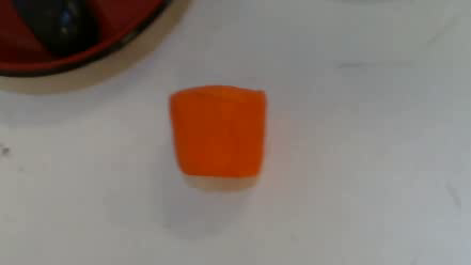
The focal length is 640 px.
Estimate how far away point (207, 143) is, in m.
0.37
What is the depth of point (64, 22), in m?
0.40
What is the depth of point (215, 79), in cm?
42.2
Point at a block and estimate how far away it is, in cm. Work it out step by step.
Pixel: (219, 130)
Edges: (173, 138), (265, 138)
Apparent span = 265 - 173 = 92 px
Actual span: about 5.4 cm
Depth = focal length * actual span / apparent span = 640 * 5.4 / 92 = 37.6 cm
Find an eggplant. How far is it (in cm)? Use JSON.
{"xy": [53, 14], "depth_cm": 40.0}
